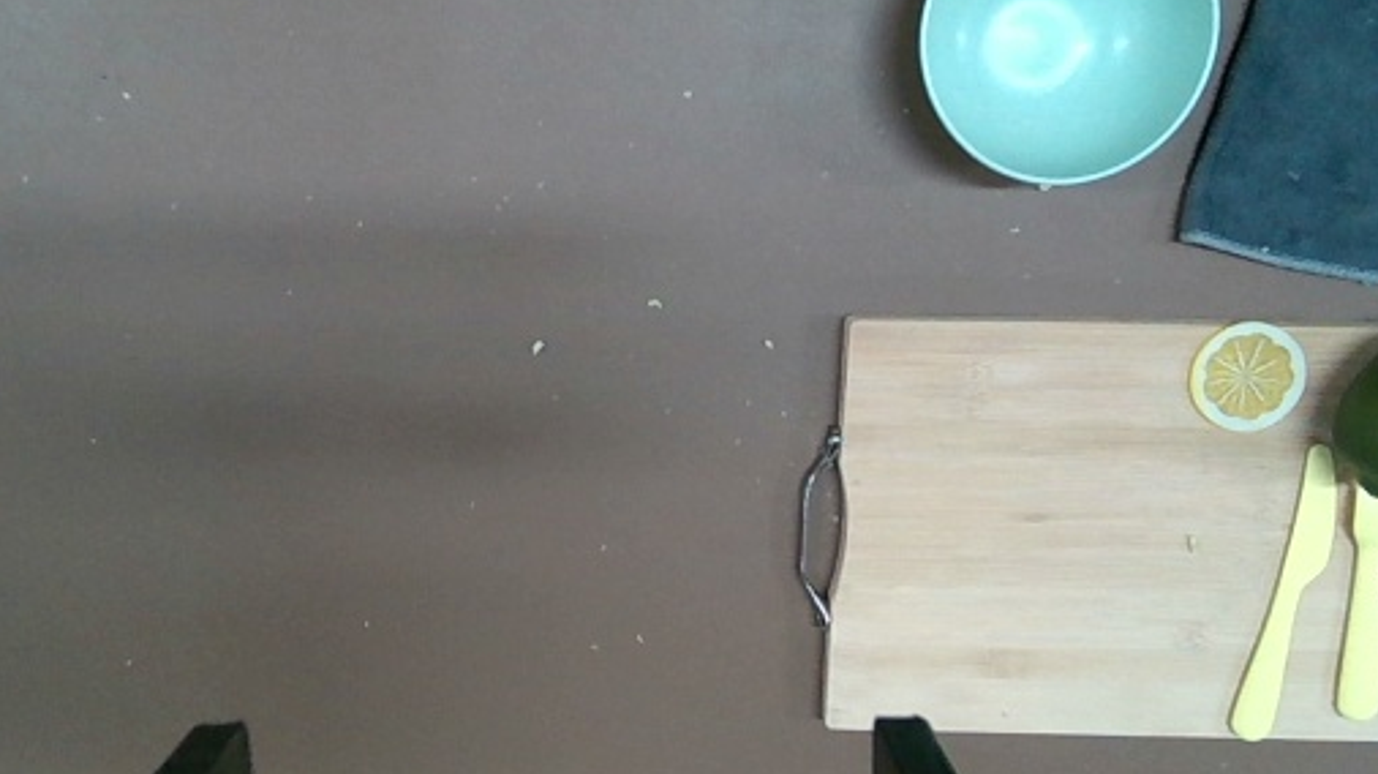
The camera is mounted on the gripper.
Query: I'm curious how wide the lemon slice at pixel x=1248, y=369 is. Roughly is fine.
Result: about 0.06m
